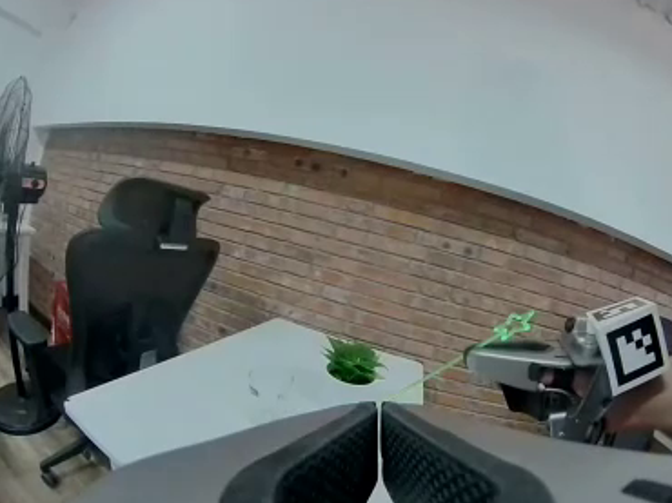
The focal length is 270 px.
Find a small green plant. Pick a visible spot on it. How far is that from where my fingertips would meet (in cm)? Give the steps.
Where the fingertips would meet: at (391, 390), depth ~ 11.0 cm
Small green plant: at (353, 362), depth ~ 56.2 cm
Forward = object depth - fingertip depth = 56.2 - 11.0 = 45.2 cm
Right of the fingertips ~ -4.9 cm
Down from the fingertips ~ 15.4 cm
Straight-line distance = sqrt(forward**2 + right**2 + down**2) = sqrt(45.2**2 + (-4.9)**2 + 15.4**2) = 48.0 cm
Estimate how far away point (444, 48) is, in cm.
85.1
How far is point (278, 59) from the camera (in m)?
0.917
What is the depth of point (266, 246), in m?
1.077
